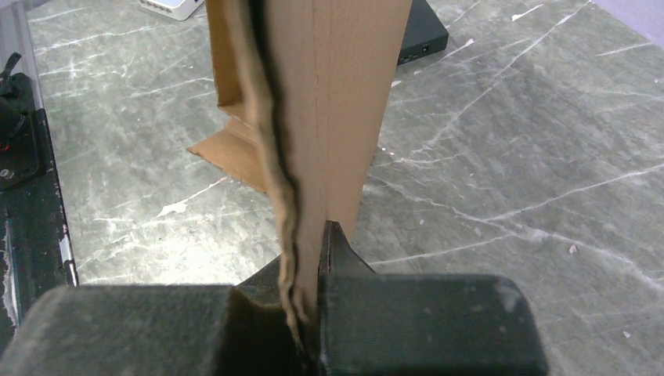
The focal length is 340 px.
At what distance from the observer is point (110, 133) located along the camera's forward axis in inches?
17.52

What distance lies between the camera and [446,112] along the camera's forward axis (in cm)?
39.4

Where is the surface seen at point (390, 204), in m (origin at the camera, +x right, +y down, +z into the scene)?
(0.055, 0.019, 0.356)

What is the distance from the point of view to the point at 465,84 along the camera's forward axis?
0.406m

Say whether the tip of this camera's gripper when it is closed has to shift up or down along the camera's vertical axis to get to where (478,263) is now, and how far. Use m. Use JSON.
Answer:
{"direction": "down", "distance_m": 0.054}

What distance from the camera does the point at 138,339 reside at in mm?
30

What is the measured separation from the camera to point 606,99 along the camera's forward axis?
37.6cm

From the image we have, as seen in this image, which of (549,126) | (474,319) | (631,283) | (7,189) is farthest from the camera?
(7,189)

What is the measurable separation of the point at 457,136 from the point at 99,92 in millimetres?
491

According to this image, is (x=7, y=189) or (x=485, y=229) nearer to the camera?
(x=485, y=229)

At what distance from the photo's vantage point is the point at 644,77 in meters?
0.381

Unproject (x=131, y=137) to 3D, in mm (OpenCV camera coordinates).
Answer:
(-268, -64, 438)

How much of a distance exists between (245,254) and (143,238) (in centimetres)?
12.3

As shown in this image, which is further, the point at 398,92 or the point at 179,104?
the point at 179,104

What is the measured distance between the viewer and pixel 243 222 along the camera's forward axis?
1.209ft

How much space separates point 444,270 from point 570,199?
0.147 meters

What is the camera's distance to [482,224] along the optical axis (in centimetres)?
33.6

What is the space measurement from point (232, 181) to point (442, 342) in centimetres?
38.6

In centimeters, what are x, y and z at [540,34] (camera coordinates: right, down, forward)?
(25.5, -19.1, 42.4)

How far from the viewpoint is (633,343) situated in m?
0.280

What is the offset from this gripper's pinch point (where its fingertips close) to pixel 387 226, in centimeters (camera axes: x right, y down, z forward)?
(5.6, 2.2, 19.8)

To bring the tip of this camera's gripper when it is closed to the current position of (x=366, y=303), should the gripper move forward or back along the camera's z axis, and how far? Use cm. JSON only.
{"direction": "back", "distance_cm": 11.7}

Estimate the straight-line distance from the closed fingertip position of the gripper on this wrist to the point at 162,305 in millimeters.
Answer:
118

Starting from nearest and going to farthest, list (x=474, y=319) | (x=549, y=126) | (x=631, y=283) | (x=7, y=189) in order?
(x=474, y=319) < (x=631, y=283) < (x=549, y=126) < (x=7, y=189)

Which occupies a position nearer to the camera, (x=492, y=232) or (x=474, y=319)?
(x=474, y=319)

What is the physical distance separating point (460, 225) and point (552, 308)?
0.105 m

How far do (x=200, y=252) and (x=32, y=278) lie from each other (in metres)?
0.194
